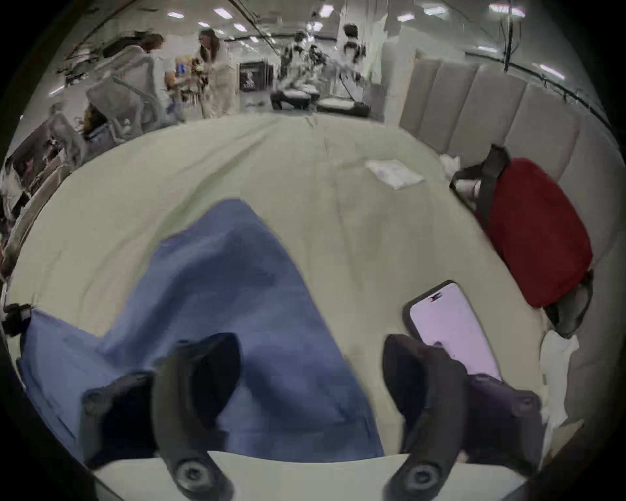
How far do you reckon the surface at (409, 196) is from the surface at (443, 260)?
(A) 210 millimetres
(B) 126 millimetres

(B) 126 millimetres

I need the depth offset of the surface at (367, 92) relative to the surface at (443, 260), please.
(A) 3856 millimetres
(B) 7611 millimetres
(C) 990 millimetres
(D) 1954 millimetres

(D) 1954 millimetres

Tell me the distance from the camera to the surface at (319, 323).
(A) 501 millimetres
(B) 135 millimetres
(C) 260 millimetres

(B) 135 millimetres

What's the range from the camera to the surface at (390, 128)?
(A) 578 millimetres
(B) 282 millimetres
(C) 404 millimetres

(A) 578 millimetres

